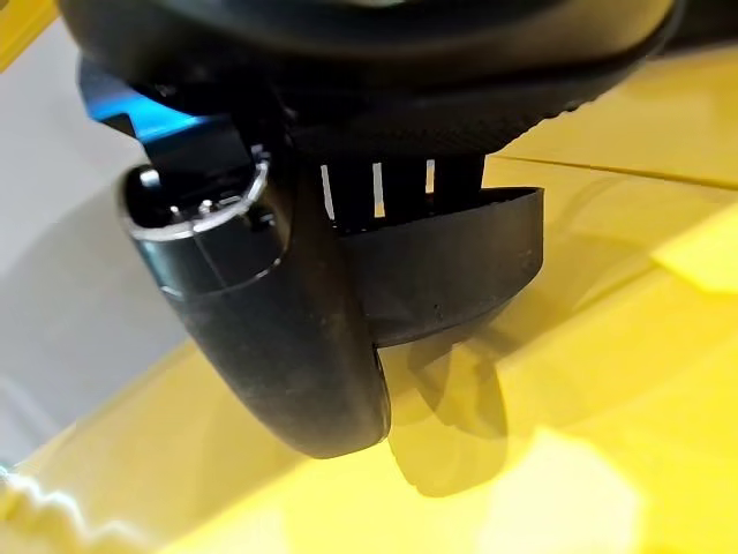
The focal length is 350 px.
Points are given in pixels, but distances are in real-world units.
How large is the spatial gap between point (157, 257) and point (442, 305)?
2.23 inches

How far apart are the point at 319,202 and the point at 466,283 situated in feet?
0.130

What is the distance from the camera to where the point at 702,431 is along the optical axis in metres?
0.097

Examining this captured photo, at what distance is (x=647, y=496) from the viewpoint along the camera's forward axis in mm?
95

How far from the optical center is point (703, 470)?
91 mm

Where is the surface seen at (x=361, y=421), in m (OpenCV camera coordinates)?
(-0.002, 0.031, 0.079)

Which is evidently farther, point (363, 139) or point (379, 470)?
point (379, 470)

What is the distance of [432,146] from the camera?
67 mm

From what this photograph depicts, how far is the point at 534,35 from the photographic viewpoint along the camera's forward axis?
4.4 cm

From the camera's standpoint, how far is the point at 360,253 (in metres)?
0.071

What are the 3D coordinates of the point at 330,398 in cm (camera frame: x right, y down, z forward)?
(-0.8, 2.4, 7.4)

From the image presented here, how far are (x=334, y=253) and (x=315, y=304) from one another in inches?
0.40

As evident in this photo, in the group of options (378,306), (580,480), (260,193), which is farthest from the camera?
(580,480)

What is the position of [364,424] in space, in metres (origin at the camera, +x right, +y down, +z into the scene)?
(-0.001, 0.032, 0.080)

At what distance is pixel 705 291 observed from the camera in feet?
0.411

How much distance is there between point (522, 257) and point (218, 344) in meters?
0.074

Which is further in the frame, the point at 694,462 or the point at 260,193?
the point at 694,462

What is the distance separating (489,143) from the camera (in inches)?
2.71

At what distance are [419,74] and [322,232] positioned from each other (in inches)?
1.11

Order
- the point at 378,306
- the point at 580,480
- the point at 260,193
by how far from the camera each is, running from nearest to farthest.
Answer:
1. the point at 260,193
2. the point at 378,306
3. the point at 580,480

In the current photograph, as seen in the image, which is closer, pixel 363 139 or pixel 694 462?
pixel 363 139

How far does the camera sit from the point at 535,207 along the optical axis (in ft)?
0.297
